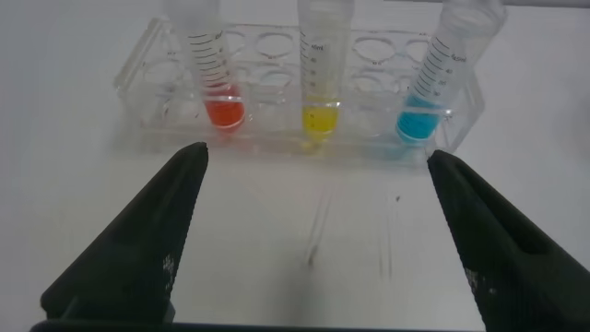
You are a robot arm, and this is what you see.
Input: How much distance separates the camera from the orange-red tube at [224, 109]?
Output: 8.6 in or so.
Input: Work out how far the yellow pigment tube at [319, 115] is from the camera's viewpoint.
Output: It's 8.4 in away.
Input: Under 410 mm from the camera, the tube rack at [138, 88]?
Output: Yes
